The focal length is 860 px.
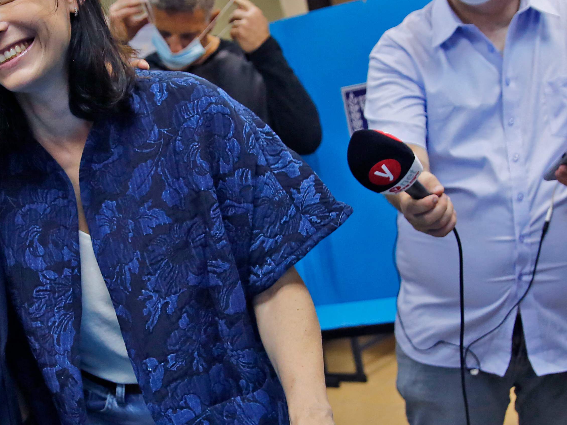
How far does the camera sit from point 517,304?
1.74 metres

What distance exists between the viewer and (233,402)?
1.16 metres

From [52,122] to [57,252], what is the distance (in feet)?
0.64

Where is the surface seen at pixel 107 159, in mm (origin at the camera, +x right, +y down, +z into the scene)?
(-243, -73, 1170)

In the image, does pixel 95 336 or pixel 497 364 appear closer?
pixel 95 336

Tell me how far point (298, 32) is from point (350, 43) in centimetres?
24

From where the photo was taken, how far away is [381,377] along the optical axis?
4483mm

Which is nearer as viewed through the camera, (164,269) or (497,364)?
(164,269)

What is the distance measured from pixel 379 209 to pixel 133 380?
2253 mm

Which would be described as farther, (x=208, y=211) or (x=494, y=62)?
(x=494, y=62)

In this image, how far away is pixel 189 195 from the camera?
3.85 ft

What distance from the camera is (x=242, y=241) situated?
47.5 inches

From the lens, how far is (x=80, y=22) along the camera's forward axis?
1.21 m

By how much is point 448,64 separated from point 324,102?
179 cm

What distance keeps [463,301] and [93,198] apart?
2.81ft

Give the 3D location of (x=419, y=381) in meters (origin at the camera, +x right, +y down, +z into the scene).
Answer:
(0.28, 0.35, 1.83)

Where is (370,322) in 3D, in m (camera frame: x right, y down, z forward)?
(0.30, 0.38, 3.03)

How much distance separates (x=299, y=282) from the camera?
48.4 inches

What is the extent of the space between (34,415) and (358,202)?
2299mm

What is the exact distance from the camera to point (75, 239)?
1148 mm

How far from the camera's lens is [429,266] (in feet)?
5.87
